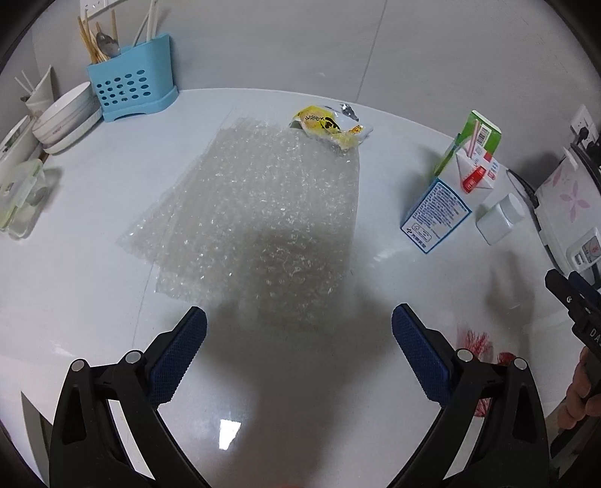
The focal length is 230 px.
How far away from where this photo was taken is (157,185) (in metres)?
0.212

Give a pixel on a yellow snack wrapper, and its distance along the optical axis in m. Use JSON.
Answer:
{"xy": [331, 128], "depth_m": 0.254}

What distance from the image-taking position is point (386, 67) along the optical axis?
0.860 ft

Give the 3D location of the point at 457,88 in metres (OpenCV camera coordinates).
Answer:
(0.274, -0.272, 0.253)

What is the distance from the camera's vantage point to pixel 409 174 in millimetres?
265

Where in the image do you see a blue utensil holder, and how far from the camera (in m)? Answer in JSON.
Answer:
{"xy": [132, 90], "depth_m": 0.234}

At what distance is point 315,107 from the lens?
0.272 m

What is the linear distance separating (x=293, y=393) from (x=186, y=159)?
259mm

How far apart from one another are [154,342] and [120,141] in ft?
1.108

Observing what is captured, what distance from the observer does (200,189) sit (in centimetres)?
21.5

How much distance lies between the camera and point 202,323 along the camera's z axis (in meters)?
0.103

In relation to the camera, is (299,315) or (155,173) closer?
(299,315)

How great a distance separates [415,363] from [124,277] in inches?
8.74

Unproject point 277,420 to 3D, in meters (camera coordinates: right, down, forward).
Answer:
(-0.014, 0.124, 0.131)

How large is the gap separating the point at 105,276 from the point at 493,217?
0.435 meters

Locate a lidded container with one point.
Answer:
[19, 195]

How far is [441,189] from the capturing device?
6.26 inches

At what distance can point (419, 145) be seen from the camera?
307 millimetres

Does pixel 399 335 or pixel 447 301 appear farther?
pixel 447 301

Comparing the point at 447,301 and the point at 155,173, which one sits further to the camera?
the point at 155,173

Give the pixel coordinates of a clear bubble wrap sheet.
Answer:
(259,222)
